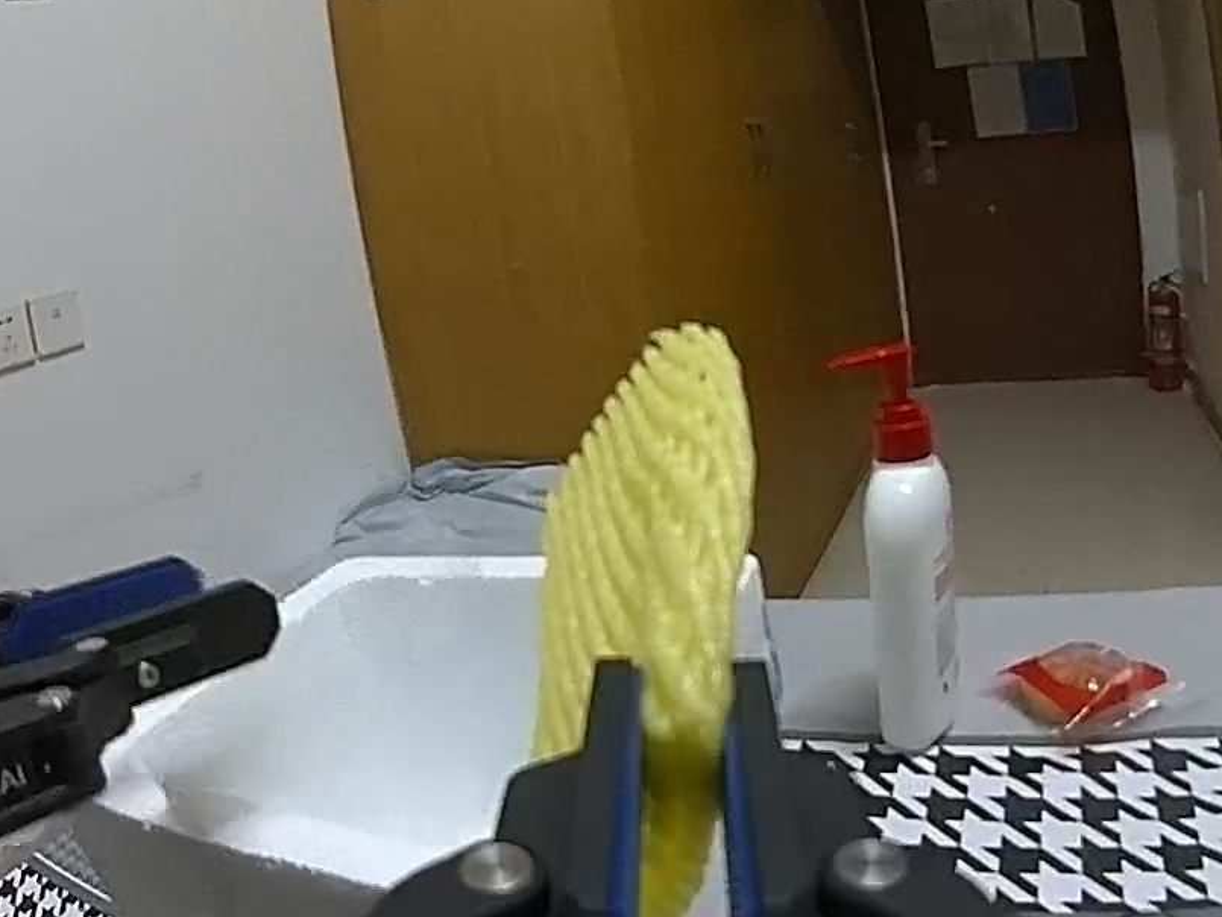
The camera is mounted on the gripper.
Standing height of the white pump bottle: 15.7 centimeters.
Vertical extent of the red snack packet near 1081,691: 2.6 centimeters.
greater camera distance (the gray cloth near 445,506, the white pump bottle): The gray cloth.
